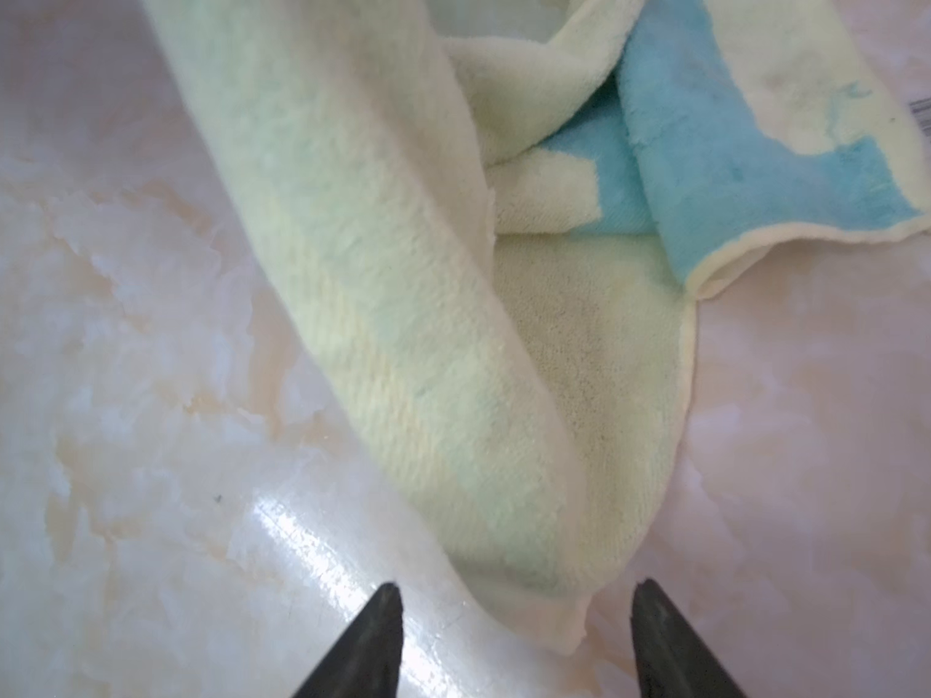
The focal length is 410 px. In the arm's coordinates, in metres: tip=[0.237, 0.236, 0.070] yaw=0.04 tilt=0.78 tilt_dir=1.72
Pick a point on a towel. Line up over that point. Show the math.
Towel: at (649, 114)
Spot straight below the gripper: (526, 568)
Offset right in the image ≈ 0.052 m
Offset up in the image ≈ 0.154 m
Image right, in the arm's axes = (cos(yaw), sin(yaw)) = (cos(0.04), sin(0.04)) = (0.999, 0.040)
Image up, in the arm's axes = (-sin(yaw), cos(yaw)) = (-0.040, 0.999)
Move = offset right * image right + offset up * image up = 0.052 * (0.999, 0.040) + 0.154 * (-0.040, 0.999) = (0.046, 0.156) m
Goal = tip + move = (0.237, 0.236) + (0.046, 0.156) = (0.283, 0.392) m
Length of the move = sqrt(0.046^2 + 0.156^2) = 0.163 m
Already lined up (within 0.02 m)? 0.163 >= 0.02, so no
